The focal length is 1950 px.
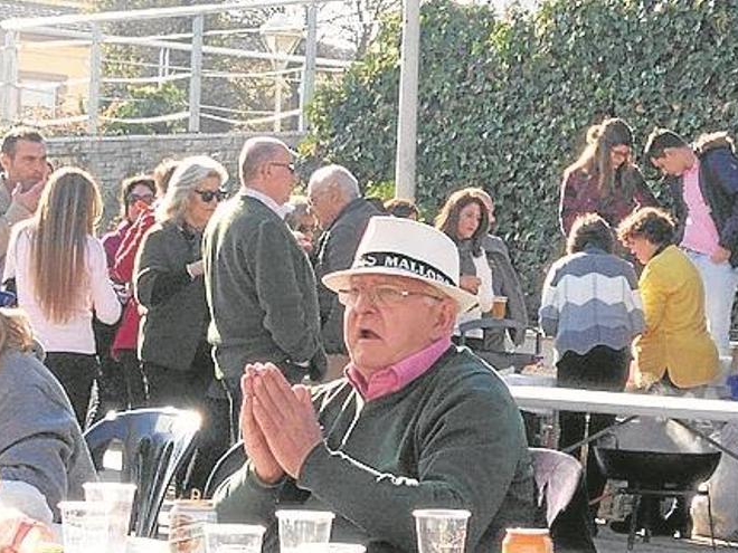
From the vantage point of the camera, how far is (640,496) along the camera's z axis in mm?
9921

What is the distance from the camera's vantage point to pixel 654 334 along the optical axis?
10395 millimetres

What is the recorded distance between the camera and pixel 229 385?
8.60m

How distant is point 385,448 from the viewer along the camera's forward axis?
4415mm

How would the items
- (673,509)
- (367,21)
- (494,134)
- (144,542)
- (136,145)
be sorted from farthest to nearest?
(367,21), (136,145), (494,134), (673,509), (144,542)

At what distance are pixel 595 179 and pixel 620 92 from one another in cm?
295

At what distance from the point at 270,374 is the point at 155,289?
5.48 metres

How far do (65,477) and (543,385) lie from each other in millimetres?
5928

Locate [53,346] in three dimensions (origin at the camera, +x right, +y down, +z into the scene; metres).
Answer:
(-1.48, 0.33, 9.17)

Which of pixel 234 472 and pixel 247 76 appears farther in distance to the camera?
pixel 247 76

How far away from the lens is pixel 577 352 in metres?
10.4

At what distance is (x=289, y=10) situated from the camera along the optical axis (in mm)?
23939

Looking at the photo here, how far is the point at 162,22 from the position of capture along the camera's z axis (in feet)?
126

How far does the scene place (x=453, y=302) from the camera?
182 inches

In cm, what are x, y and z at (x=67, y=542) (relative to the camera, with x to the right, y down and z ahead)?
(-52, 46, 338)

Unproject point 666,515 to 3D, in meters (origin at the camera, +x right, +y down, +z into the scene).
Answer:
(1.61, 1.30, 10.54)

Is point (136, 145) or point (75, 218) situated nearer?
point (75, 218)

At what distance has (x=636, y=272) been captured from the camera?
11.9 metres

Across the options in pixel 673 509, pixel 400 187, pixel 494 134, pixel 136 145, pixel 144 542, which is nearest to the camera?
pixel 144 542

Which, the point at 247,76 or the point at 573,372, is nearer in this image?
the point at 573,372

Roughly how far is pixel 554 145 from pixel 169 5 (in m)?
24.1

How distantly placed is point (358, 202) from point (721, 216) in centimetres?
263

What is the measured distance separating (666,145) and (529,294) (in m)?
3.72
